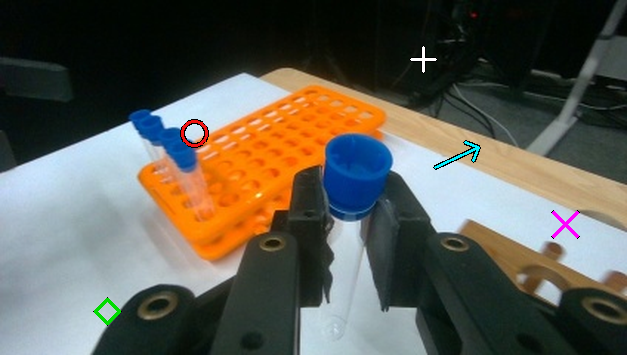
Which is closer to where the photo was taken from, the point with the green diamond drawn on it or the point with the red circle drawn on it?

I'd say the point with the green diamond drawn on it.

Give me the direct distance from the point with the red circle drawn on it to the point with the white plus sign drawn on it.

It comes to 1304 mm.

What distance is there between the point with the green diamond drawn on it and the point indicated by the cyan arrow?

approx 429 mm

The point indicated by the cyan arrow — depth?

It's about 406 mm away.

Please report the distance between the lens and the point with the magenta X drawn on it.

281 mm.

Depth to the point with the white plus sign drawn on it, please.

About 1461 mm.

